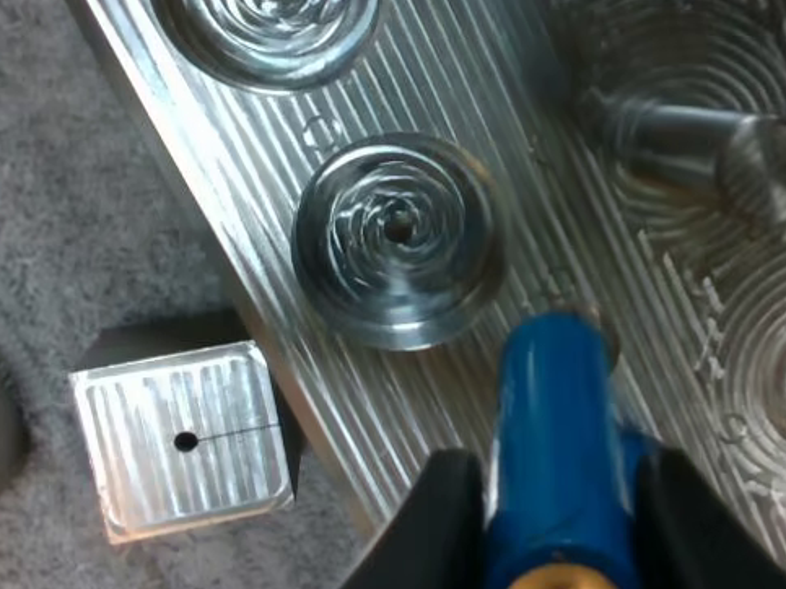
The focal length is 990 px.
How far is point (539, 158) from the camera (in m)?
0.186
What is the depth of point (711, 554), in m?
0.081
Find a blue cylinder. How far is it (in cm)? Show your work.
Location: (563, 488)
Edge pixels: (497, 462), (624, 462)
Apparent size = 624 - 497 = 127 px
True size ≈ 1.4 cm
Depth = focal length · true size / apparent size = 990 · 1.4 / 127 = 10.9 cm
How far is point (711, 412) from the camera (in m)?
0.201
